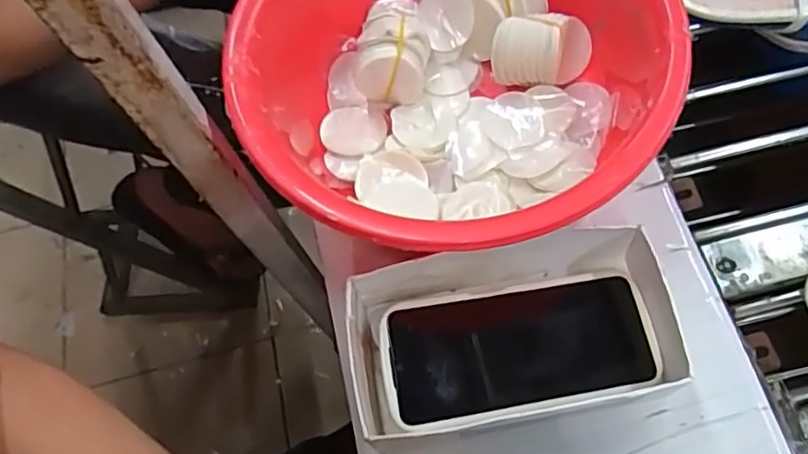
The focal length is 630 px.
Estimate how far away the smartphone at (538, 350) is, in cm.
38.6
